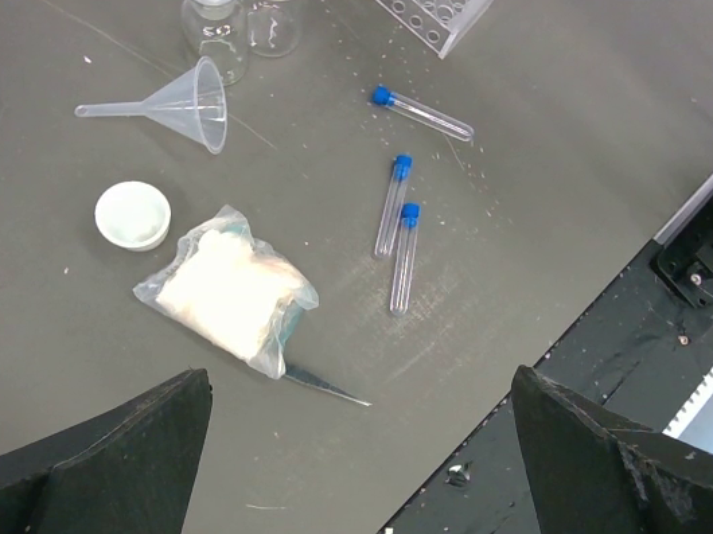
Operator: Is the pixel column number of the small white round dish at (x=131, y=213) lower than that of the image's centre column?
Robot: yes
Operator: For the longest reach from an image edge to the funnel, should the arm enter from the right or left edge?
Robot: right
